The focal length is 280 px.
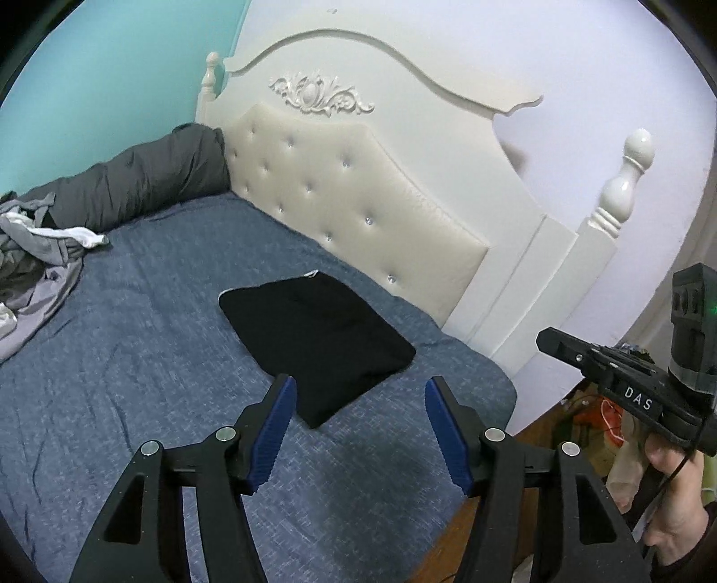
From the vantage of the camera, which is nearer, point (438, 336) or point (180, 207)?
point (438, 336)

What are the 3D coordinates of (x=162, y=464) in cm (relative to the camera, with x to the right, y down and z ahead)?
(-5.8, 4.5, 5.7)

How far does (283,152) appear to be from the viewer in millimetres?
627

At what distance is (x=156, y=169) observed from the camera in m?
0.58

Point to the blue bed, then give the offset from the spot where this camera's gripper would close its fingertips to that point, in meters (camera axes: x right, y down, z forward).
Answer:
(134, 358), offset (-0.397, 0.052, 0.236)

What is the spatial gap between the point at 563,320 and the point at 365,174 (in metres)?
0.48

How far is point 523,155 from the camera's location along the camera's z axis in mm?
413

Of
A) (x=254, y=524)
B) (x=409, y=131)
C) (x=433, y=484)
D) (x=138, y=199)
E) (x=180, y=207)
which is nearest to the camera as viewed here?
(x=254, y=524)

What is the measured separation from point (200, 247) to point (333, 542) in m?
0.68

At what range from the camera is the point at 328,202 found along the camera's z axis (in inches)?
24.28

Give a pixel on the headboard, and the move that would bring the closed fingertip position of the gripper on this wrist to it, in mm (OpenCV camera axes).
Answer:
(358, 202), offset (-3, -264, 438)

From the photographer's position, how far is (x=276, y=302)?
49.2 centimetres

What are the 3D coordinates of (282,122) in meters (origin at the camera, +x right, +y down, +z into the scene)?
(-0.200, -0.484, 0.585)

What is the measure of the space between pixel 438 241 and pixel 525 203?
0.18 meters

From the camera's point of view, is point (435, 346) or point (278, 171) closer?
point (435, 346)

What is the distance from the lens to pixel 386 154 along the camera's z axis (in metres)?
0.49

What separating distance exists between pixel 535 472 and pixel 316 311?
17.64 inches

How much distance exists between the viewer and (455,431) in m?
0.08

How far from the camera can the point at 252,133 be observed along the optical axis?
658mm
